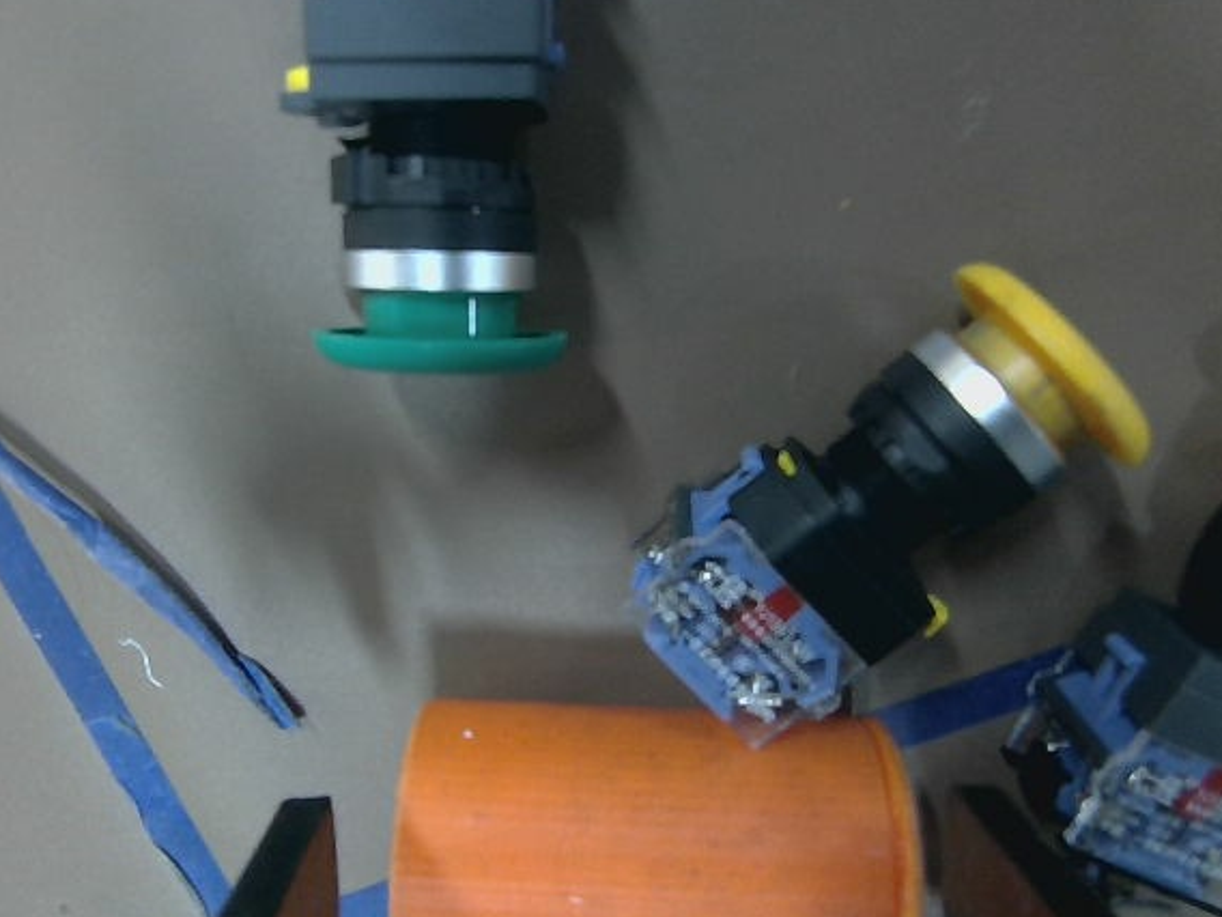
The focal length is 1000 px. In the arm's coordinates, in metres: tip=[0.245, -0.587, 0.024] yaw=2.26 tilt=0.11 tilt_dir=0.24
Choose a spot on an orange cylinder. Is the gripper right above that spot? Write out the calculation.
Orange cylinder: at (659, 840)
Going straight down, the gripper lands at: (632, 814)
Error right in the image ≈ 0.004 m
Error up in the image ≈ 0.000 m
Image right, in the arm's axes = (cos(yaw), sin(yaw)) = (cos(2.26), sin(2.26)) = (-0.636, 0.772)
Image up, in the arm's axes = (-sin(yaw), cos(yaw)) = (-0.772, -0.636)
Move = error right × image right + error up × image up = 0.004 × (-0.636, 0.772) + 0.000 × (-0.772, -0.636) = (-0.003, 0.003) m
Goal = tip + move = (0.245, -0.587) + (-0.003, 0.003) = (0.242, -0.584) m
Distance to move = √((-0.003)² + 0.003²) = 0.004 m
Lined up (within 0.02 m)? 0.004 < 0.02, so yes
